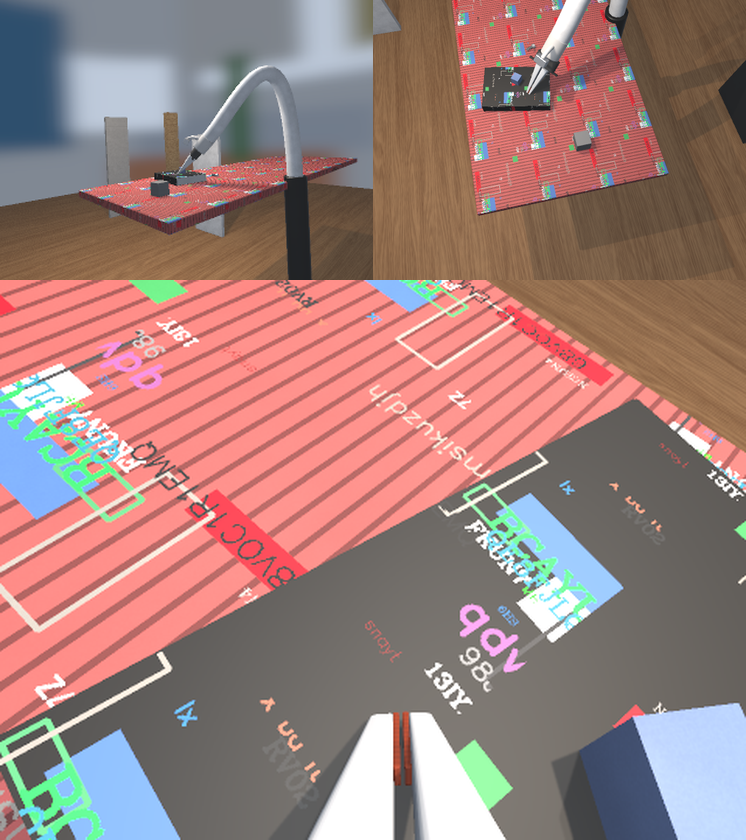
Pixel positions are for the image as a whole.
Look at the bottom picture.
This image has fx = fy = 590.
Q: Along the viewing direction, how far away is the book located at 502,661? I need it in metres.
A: Looks like 0.153 metres.
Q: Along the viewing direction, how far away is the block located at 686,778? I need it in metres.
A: Looks like 0.115 metres.
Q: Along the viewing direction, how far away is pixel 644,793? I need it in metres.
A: Looks like 0.118 metres.
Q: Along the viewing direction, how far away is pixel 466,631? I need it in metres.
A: Looks like 0.157 metres.
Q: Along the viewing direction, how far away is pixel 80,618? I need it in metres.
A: Looks like 0.181 metres.
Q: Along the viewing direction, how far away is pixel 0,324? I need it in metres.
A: Looks like 0.241 metres.
